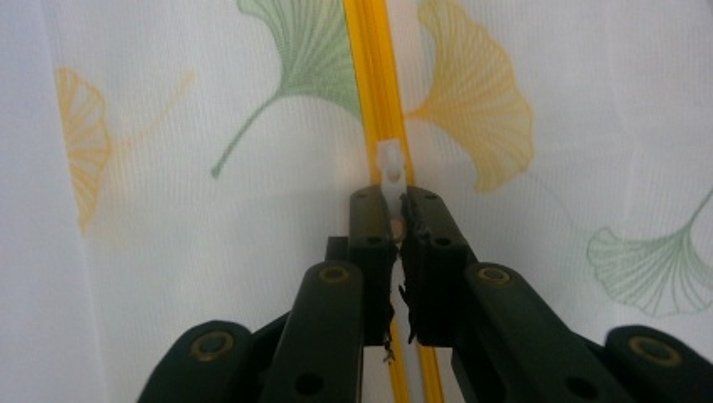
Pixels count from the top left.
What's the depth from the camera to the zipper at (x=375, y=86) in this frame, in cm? 10.2
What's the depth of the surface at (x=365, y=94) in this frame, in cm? 10.1
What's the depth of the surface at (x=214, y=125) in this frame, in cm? 11.5
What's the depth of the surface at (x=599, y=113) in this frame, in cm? 12.8
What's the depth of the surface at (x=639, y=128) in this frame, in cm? 12.9
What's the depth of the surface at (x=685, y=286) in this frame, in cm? 13.0
